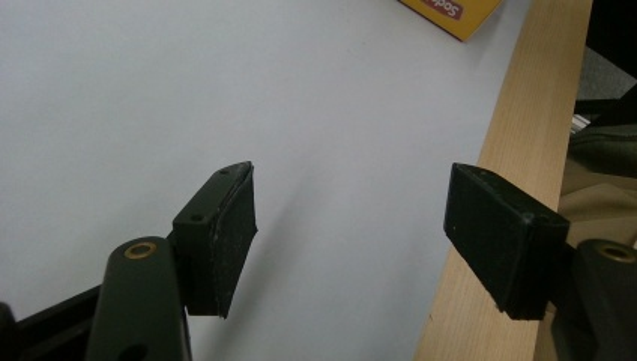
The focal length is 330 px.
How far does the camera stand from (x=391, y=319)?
0.156m

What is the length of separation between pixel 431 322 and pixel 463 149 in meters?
0.102

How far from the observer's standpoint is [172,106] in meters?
0.165

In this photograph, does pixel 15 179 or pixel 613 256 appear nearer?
pixel 613 256

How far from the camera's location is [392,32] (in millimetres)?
219

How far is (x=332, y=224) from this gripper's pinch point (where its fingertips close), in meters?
0.057

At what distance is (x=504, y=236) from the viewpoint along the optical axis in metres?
0.077

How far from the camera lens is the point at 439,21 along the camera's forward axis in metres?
0.227

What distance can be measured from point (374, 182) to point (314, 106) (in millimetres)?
55

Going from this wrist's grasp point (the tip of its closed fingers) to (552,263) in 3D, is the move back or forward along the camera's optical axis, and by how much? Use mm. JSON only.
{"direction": "back", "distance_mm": 40}

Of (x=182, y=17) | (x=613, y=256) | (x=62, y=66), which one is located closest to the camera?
(x=613, y=256)

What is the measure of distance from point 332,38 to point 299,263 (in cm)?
13.9

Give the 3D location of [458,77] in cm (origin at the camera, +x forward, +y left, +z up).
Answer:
(21.8, -9.4, 6.9)

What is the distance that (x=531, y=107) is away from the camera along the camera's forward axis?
253 mm

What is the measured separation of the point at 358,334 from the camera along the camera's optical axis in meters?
0.150

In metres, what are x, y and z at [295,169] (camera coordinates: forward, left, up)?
(0.170, 0.012, 0.006)

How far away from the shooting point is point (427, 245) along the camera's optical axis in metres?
0.173

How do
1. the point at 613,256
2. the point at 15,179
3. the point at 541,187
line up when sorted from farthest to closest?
the point at 541,187 > the point at 15,179 > the point at 613,256

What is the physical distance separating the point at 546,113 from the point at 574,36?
10.8 cm

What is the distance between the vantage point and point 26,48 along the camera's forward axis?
0.158 m

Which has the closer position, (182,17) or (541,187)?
(182,17)

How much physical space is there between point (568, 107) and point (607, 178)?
63 millimetres

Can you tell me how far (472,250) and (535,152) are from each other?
0.628 ft

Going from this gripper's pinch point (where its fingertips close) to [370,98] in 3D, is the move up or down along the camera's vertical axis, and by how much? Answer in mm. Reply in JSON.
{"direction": "up", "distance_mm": 51}

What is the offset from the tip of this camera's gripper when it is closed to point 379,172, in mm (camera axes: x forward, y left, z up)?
(69, -24, 7)

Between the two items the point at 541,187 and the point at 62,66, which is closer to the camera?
the point at 62,66

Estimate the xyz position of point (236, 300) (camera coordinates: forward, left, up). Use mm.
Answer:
(143, 36, -53)
